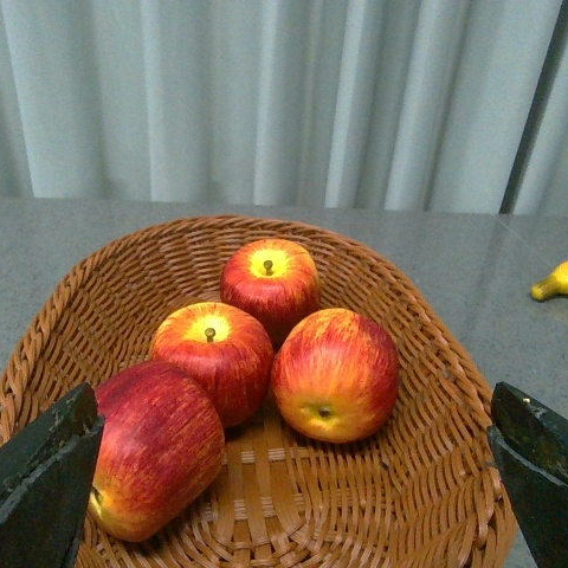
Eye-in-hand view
- What's the distance from the claw tips to the red apple at (213,340), in centimetres?
- 15.2cm
- Would a move to the left bring the gripper in line with the brown wicker basket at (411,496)?
- no
- quick one: wrist camera frame, up or down for the fingers to point at the brown wicker basket
- down
- Determine the axial distance between the fingertips and the brown wicker basket. [centimetres]
- 6.9cm
